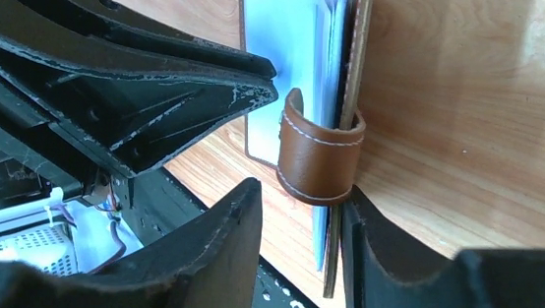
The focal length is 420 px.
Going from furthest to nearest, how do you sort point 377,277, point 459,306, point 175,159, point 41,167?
point 175,159, point 41,167, point 377,277, point 459,306

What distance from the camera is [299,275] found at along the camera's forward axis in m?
0.26

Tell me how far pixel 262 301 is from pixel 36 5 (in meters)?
0.23

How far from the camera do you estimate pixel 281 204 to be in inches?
10.11

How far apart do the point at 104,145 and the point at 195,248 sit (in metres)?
0.12

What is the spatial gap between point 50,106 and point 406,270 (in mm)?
150

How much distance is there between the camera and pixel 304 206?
0.24m

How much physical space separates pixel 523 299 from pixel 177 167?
362 millimetres

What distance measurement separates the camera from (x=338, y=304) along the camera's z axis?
23.5cm

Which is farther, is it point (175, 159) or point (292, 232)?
point (175, 159)

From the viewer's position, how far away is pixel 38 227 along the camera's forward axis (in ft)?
2.83

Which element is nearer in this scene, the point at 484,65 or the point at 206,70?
the point at 484,65

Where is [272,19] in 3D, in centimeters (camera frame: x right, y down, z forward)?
(0.0, -6.7, 20.9)

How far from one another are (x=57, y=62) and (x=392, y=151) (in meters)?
0.13

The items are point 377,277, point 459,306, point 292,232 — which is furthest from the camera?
point 292,232

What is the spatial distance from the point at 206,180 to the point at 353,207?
0.765ft

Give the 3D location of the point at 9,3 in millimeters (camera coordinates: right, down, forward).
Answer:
(-90, -52, 153)

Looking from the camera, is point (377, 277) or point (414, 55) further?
point (414, 55)

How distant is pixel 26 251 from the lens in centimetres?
89.1

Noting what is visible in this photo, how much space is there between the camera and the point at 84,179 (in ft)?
0.65

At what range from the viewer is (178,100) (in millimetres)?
196

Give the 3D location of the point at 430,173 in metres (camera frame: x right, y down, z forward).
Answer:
(0.063, 0.008, 0.164)

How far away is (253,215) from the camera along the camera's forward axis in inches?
5.27
